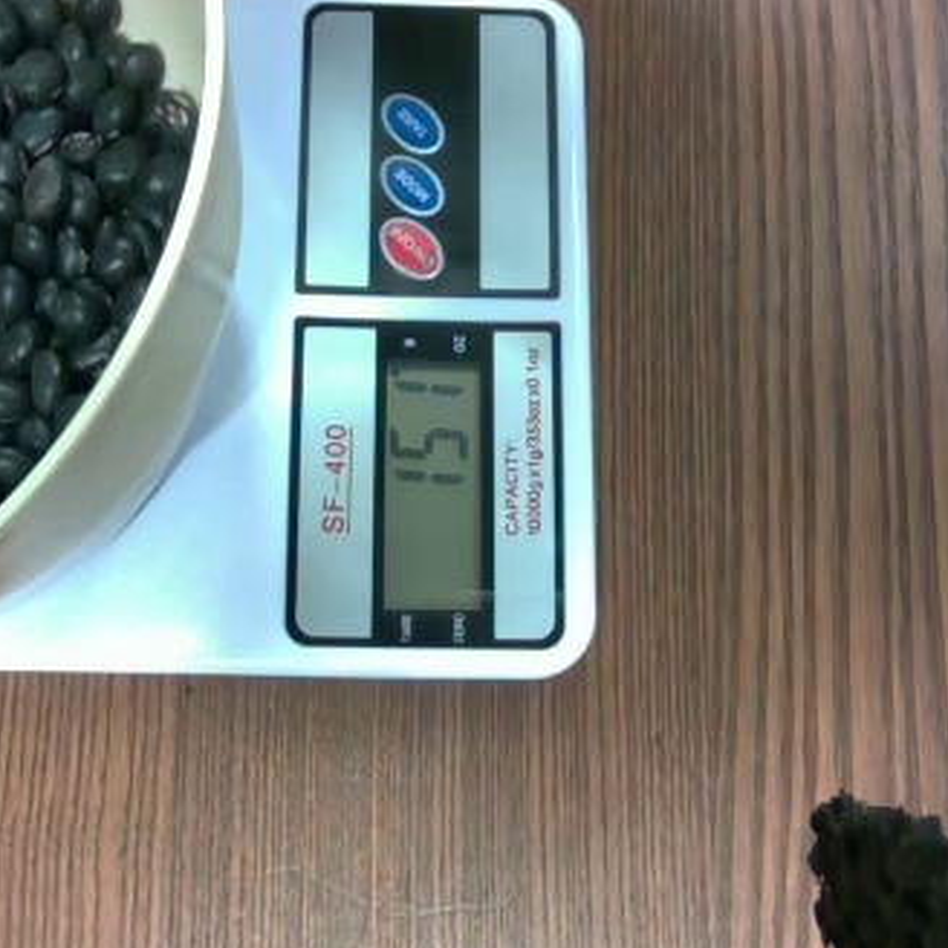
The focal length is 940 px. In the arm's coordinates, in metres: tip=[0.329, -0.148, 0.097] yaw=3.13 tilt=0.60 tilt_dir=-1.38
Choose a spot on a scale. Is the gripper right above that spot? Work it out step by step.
Scale: pixel (356, 541)
Going straight down, the gripper lands at: (468, 739)
Offset right in the image ≈ -0.021 m
Offset up in the image ≈ 0.041 m
Image right, in the arm's axes = (cos(yaw), sin(yaw)) = (cos(3.13), sin(3.13)) = (-1.000, 0.012)
Image up, in the arm's axes = (-sin(yaw), cos(yaw)) = (-0.012, -1.000)
Move = offset right · image right + offset up · image up = -0.021 · (-1.000, 0.012) + 0.041 · (-0.012, -1.000) = (0.021, -0.041) m
New position = tip + move = (0.329, -0.148) + (0.021, -0.041) = (0.350, -0.189) m
Distance to move = √(0.021² + (-0.041)²) = 0.046 m
Lined up (within 0.02 m)? 0.046 ≥ 0.02, so no
